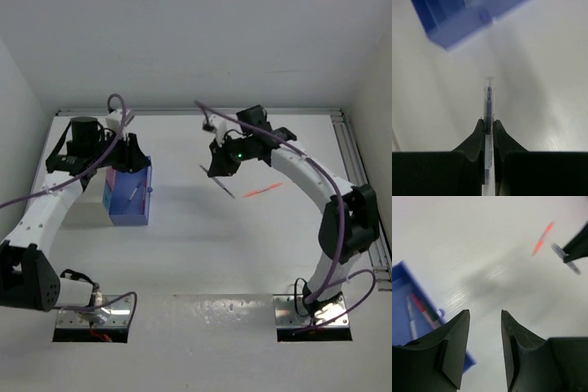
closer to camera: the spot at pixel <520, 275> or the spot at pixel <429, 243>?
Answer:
The spot at pixel <429, 243>
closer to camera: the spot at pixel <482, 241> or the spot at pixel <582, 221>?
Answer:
The spot at pixel <482, 241>
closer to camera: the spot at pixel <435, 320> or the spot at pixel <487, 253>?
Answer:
The spot at pixel <435, 320>
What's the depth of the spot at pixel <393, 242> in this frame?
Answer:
13.5 inches
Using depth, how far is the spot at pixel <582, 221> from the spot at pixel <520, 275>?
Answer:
13.8 inches
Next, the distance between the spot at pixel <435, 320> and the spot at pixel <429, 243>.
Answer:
7.0 inches
